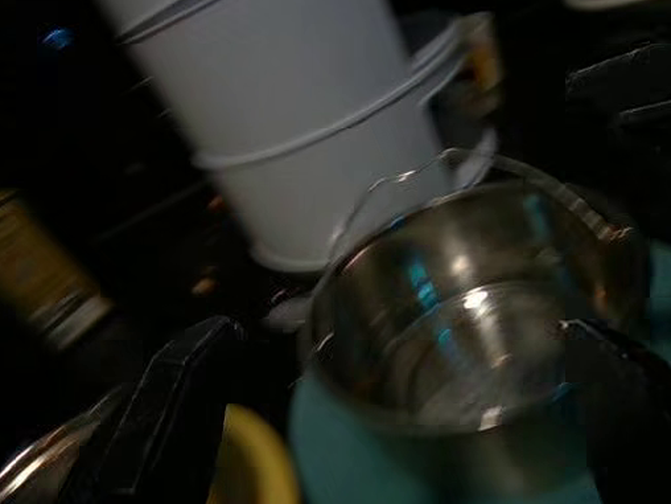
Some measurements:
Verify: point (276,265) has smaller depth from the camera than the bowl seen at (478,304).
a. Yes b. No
b
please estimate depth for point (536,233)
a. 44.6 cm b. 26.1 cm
b
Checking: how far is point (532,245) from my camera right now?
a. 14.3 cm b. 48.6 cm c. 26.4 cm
c
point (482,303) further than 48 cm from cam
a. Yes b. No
b
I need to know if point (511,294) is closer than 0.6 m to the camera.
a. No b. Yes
b
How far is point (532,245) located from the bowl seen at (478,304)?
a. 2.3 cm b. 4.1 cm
b
